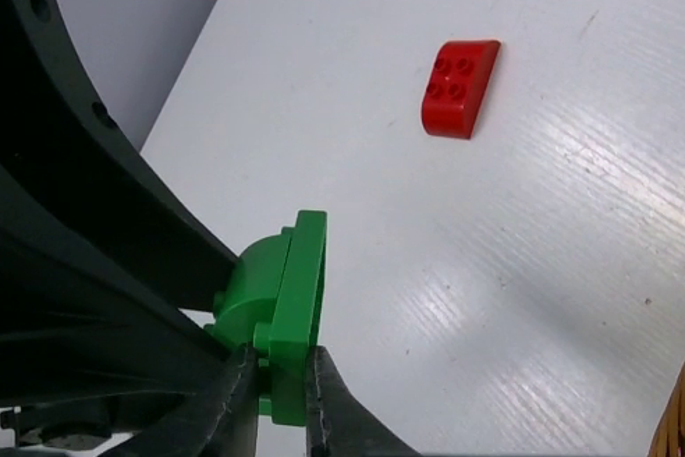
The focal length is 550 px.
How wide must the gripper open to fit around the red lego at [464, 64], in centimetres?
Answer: Around 3.5 centimeters
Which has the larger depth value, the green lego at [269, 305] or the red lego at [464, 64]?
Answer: The red lego
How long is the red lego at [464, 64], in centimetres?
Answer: Around 5.9 centimeters
